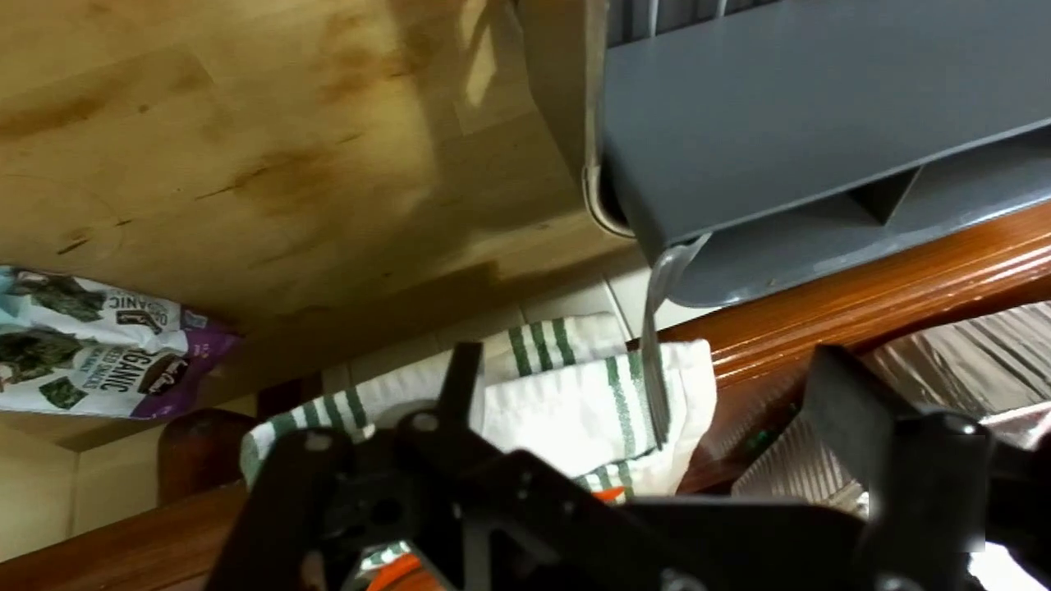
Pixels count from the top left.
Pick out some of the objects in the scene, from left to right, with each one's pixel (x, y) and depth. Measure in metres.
- seaweed snack bag: [71, 345], 0.313 m
- green striped white towel: [568, 391], 0.291 m
- gray plastic dish rack: [811, 139], 0.199 m

